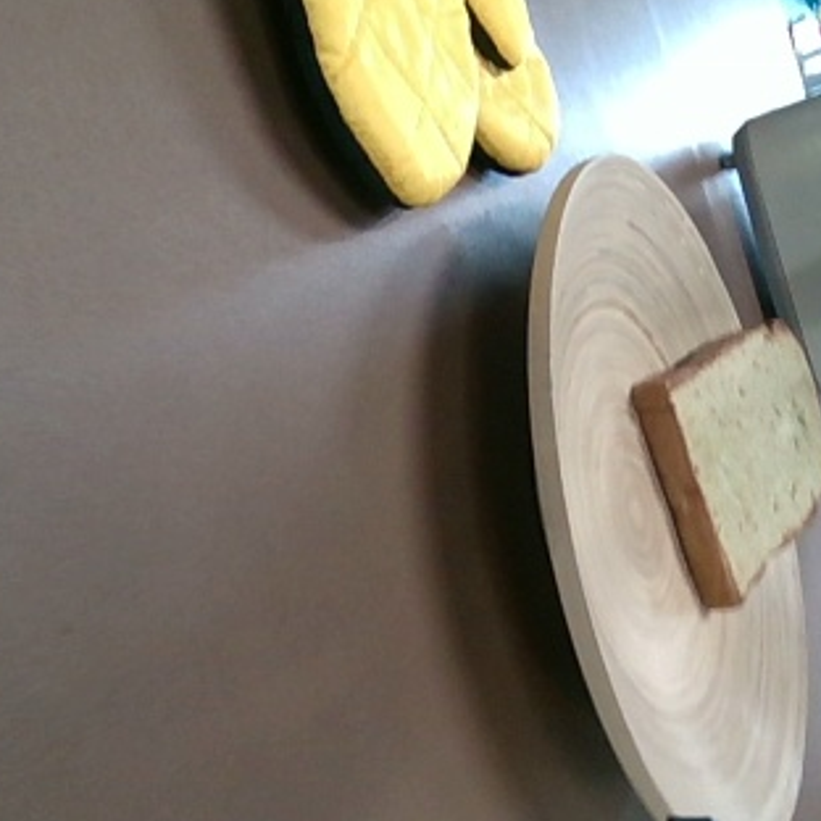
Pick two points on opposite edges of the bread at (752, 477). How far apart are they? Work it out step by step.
Actual span ≈ 10.8 cm
Endpoints: (708, 346), (777, 550)
Apparent span = √((777 - 708)² + (550 - 346)²) = 215 px
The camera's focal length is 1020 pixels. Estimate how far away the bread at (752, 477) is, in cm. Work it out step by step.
Depth = focal length · actual span / apparent span = 1020 · 10.8 / 215 = 51.2 cm
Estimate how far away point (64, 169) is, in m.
0.226
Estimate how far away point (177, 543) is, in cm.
23.1
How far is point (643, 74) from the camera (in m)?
0.689
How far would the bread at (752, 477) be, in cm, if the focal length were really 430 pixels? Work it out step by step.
Depth = focal length · actual span / apparent span = 430 · 10.8 / 215 = 21.6 cm
